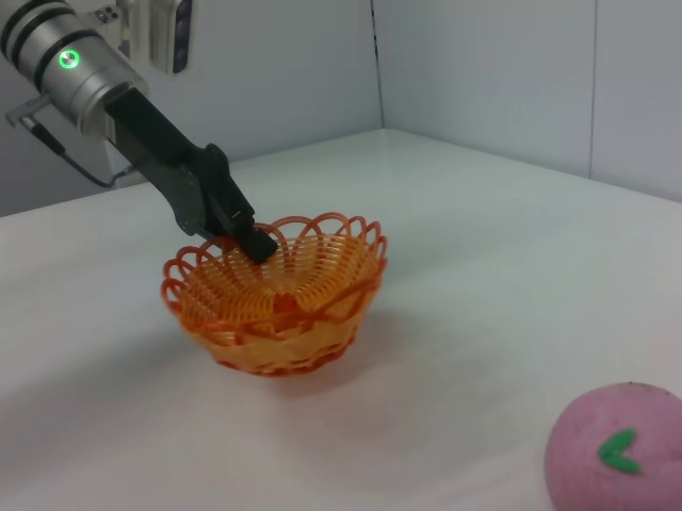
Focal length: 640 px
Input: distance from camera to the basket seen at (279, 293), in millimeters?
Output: 437
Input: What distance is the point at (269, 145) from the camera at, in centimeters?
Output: 97.0
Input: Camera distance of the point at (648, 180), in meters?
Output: 0.627
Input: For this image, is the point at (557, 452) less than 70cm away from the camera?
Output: Yep
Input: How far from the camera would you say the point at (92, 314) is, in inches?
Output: 20.5
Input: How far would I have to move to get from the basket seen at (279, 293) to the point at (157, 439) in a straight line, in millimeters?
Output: 123
